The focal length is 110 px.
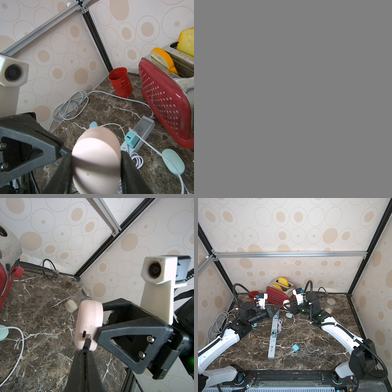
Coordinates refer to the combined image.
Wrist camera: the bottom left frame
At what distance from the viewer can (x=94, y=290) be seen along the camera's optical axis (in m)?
0.86

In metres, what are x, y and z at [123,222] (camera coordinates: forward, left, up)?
(0.714, -0.165, 0.429)

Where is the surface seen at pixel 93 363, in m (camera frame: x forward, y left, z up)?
(0.076, 0.003, -0.045)

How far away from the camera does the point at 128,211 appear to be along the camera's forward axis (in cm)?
66.6

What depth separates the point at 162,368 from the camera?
0.463 feet

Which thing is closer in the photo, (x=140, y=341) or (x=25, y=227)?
(x=140, y=341)

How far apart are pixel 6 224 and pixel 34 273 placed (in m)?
0.21

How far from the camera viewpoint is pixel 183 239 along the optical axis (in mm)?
618

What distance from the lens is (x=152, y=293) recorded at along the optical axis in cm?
17.4

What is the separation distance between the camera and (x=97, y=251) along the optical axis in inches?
31.85

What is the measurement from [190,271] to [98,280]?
680 millimetres

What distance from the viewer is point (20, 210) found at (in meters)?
0.37

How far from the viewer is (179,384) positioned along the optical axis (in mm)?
646

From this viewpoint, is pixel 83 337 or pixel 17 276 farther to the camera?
pixel 17 276

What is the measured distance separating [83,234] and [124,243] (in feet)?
0.95

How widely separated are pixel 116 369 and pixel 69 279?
0.59 meters

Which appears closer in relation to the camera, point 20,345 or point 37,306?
point 20,345
